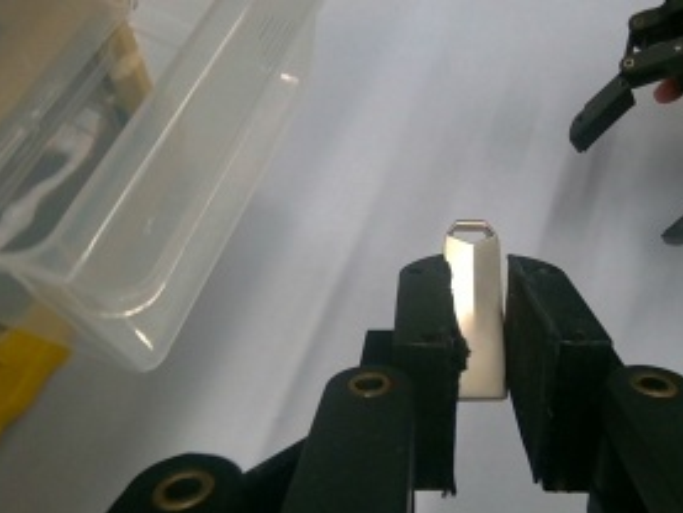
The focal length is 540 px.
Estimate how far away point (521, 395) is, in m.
0.091
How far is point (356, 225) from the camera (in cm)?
30.8
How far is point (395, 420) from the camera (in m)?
0.066
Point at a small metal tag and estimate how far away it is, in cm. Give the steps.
Position in the image: (474, 316)
Edges: (474, 220), (474, 400)
Span in pixels = 400 − 220 = 180 px
Real span ≈ 3.3 cm
Depth = focal length × real span ÷ span in pixels = 540 × 3.3 ÷ 180 = 9.9 cm
